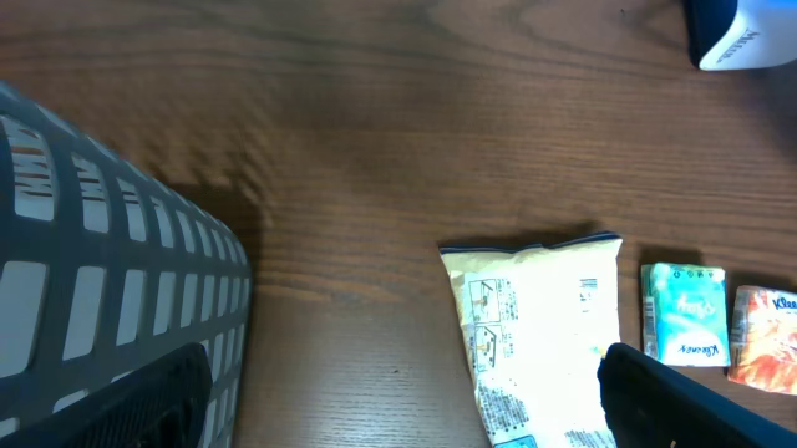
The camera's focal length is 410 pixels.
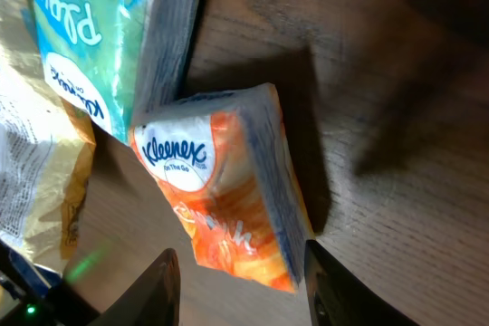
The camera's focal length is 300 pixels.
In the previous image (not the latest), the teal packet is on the right.
